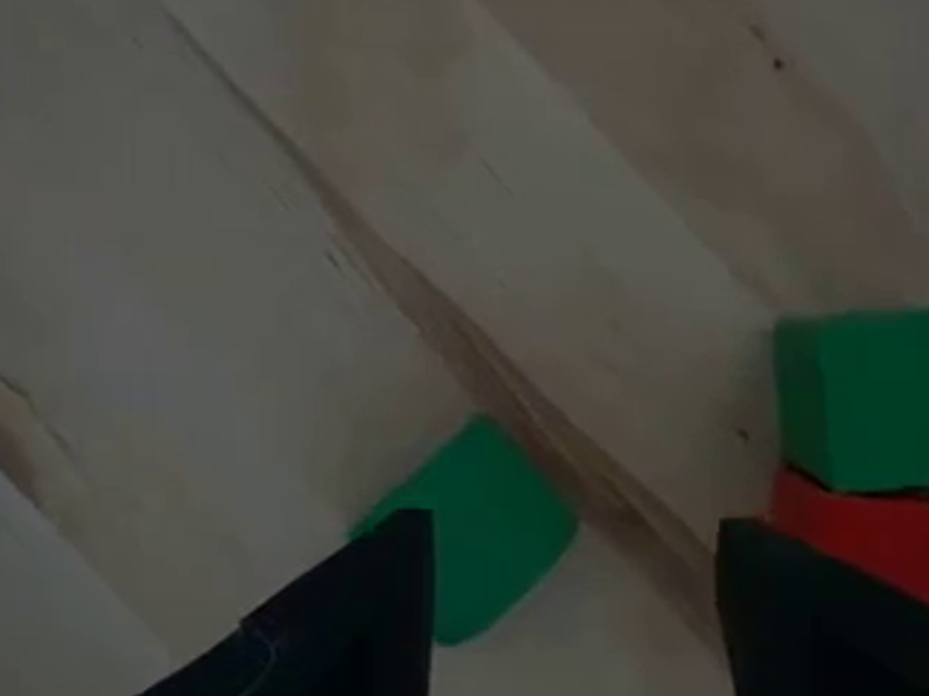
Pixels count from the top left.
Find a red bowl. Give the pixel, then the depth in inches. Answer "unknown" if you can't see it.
unknown
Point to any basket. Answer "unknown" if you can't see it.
unknown
How far is the green block at x=476, y=524 displaced sideways from the gripper fingers? Answer "unknown" if you can't see it.
Just about 0.6 inches to the left.
